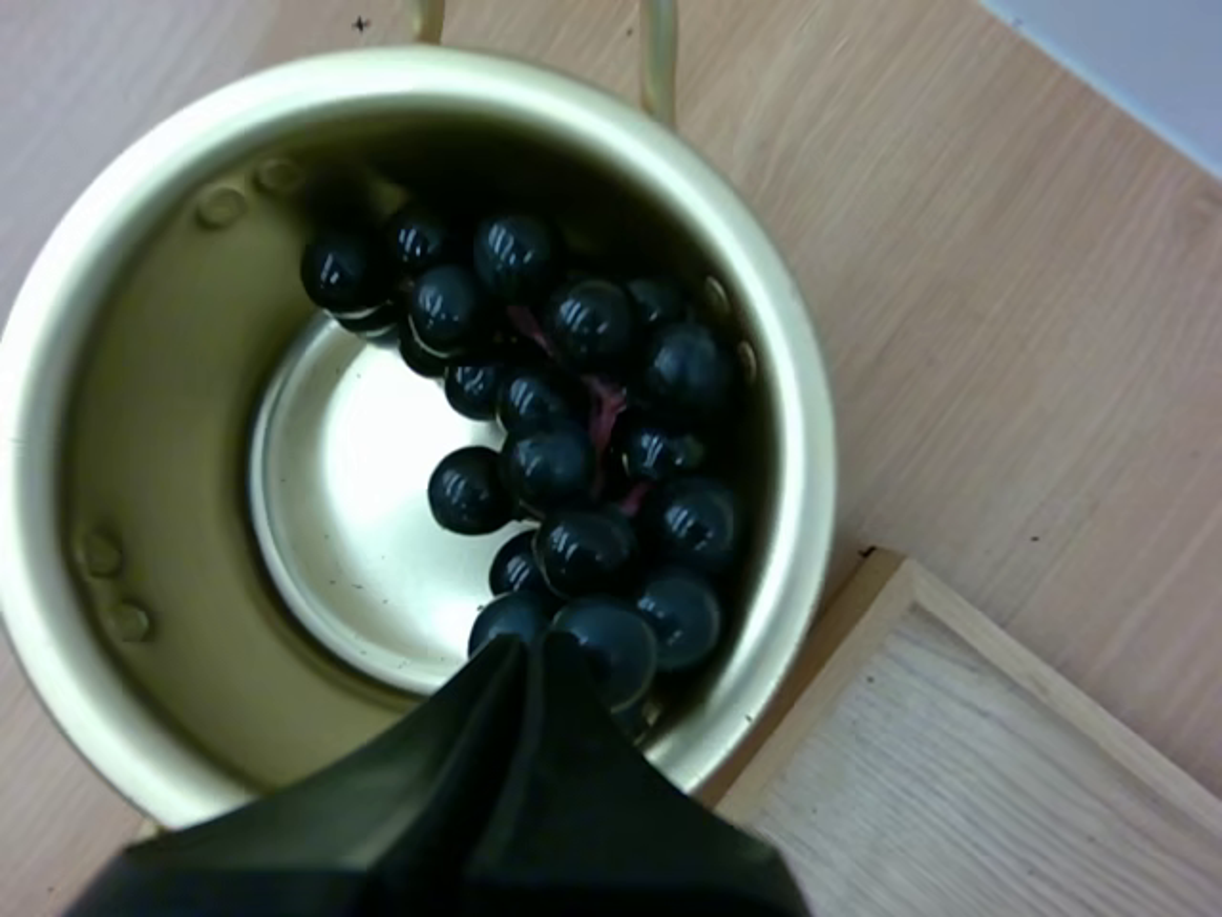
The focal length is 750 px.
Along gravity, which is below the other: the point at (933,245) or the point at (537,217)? It's the point at (933,245).
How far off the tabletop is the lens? It's 0.213 m up.
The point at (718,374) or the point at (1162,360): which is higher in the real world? The point at (718,374) is higher.
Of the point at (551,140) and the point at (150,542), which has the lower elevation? It's the point at (150,542).
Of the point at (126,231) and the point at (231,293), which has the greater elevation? The point at (126,231) is higher.
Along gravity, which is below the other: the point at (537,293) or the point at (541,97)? It's the point at (537,293).
